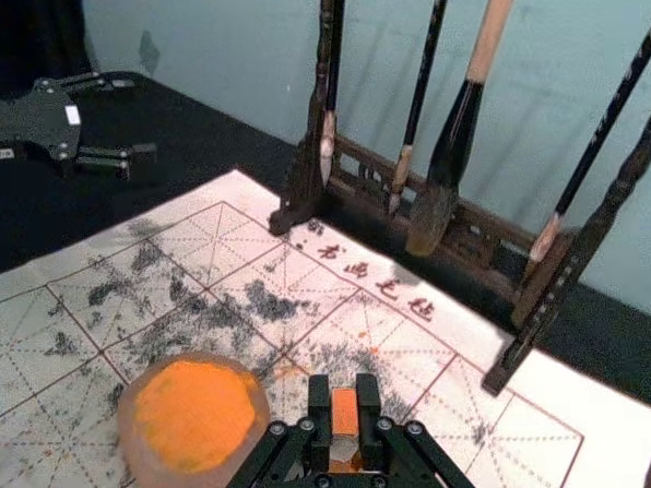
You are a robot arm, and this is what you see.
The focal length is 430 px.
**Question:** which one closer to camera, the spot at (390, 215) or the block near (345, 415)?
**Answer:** block near (345, 415)

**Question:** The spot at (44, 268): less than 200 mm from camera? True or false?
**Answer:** False.

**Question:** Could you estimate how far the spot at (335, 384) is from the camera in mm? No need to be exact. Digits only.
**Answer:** 319

